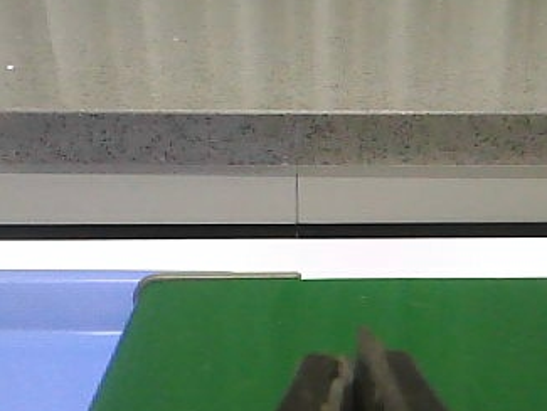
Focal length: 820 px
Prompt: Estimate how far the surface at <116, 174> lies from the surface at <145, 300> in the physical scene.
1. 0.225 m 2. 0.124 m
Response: 1

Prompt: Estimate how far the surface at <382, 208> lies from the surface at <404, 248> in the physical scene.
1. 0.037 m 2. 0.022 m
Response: 1

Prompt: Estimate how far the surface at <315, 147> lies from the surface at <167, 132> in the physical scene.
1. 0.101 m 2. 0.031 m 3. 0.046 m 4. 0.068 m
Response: 1

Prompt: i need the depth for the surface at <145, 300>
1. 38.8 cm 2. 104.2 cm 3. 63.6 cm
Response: 1

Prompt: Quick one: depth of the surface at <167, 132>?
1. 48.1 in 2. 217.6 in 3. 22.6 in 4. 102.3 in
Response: 3

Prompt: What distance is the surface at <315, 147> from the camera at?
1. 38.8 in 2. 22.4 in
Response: 2

